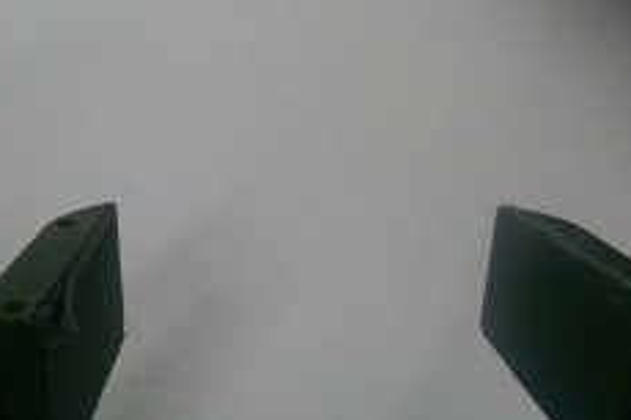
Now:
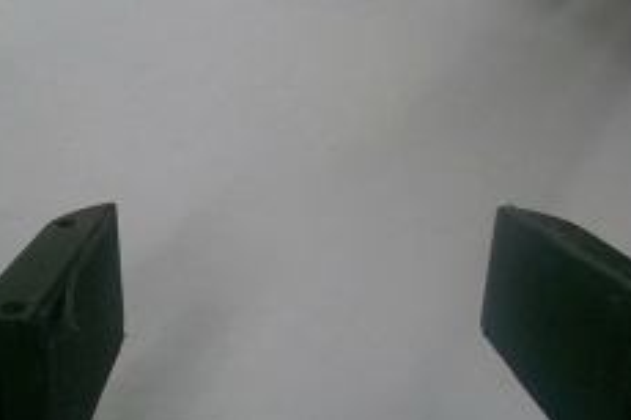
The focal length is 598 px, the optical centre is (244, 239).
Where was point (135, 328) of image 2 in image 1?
[136, 326]
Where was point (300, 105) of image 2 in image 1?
[307, 99]
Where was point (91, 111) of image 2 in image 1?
[99, 104]
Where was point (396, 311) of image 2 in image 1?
[402, 306]
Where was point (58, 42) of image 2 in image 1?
[67, 35]
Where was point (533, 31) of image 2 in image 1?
[544, 25]
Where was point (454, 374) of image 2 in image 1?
[459, 369]
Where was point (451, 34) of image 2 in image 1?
[460, 28]
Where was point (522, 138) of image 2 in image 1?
[531, 133]
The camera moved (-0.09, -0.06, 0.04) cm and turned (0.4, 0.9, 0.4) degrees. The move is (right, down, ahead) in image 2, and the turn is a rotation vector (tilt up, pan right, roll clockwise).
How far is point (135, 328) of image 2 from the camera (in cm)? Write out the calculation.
In image 1: (136, 326)
Lens distortion: small
Without the rotation = (136, 326) rotated by (-0.4, -0.9, -0.4) degrees = (127, 331)
Disparity in x = 127 − 135 = -8 px, too small to triangulate
Depth ≈ 15.4 cm
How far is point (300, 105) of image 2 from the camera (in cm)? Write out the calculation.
In image 1: (307, 99)
Lens distortion: small
Without the rotation = (307, 99) rotated by (-0.4, -0.9, -0.4) degrees = (296, 103)
Disparity in x = 296 − 300 = -4 px, too small to triangulate
Depth ≈ 21.0 cm
